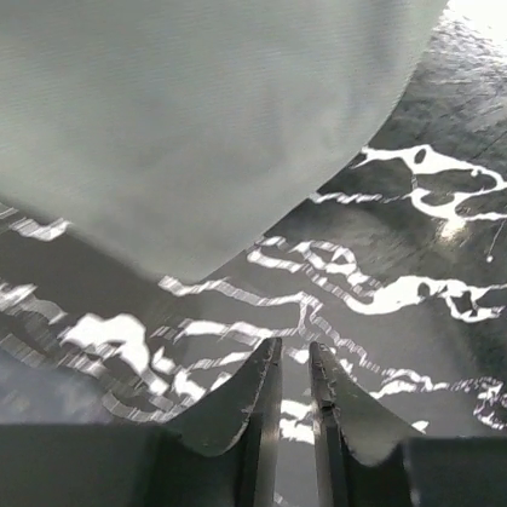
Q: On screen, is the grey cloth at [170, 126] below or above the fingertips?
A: In the shot, the grey cloth at [170, 126] is above the fingertips.
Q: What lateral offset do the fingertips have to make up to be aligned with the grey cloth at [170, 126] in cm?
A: Roughly 5.0 centimetres to the left.
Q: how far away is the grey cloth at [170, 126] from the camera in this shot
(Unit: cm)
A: It's roughly 18.2 centimetres from the lens.
